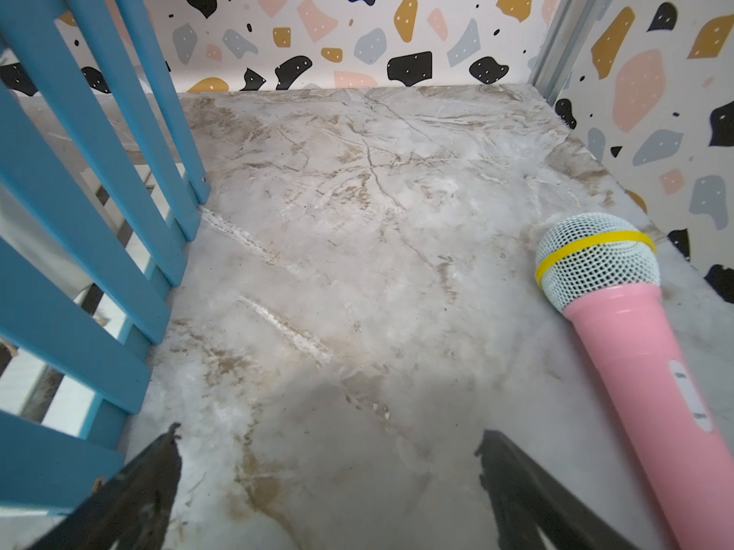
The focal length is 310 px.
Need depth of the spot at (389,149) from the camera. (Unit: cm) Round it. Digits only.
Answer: 29
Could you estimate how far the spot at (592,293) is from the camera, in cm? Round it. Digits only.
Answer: 16
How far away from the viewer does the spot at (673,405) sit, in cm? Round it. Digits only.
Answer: 14
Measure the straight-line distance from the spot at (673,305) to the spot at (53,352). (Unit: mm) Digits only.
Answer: 315
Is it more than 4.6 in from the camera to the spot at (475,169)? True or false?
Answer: True
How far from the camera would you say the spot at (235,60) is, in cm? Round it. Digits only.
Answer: 36
